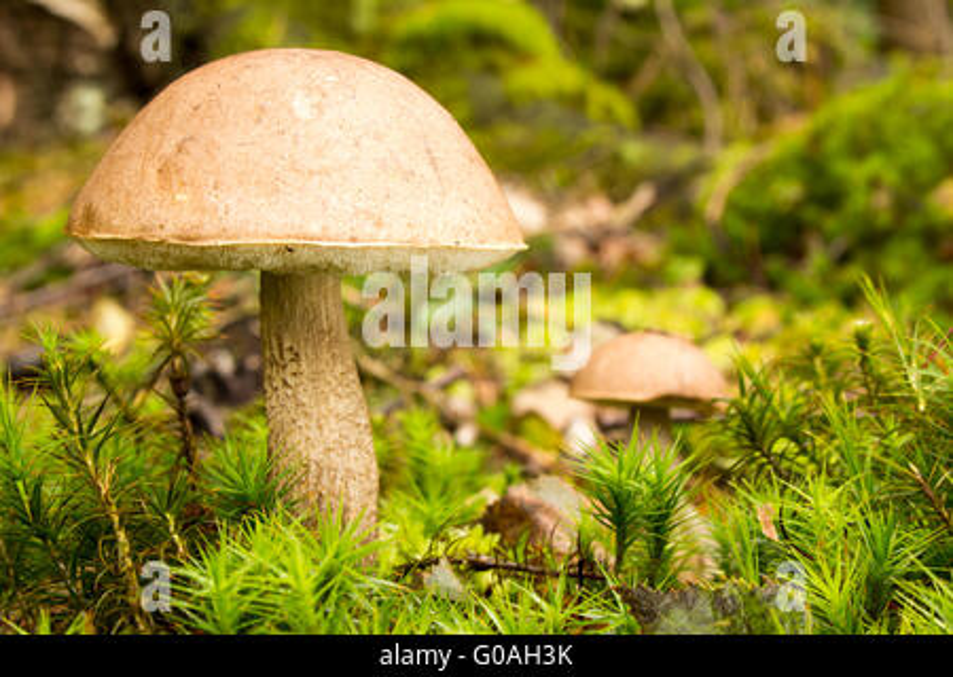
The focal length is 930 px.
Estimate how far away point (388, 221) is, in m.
0.142
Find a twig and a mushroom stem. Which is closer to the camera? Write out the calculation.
Twig: pixel (500, 568), depth ≈ 14.8 cm
Mushroom stem: pixel (316, 396), depth ≈ 17.6 cm
Comparison: 14.8 < 17.6
Closer: twig
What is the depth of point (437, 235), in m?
0.145
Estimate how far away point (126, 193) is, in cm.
14.4
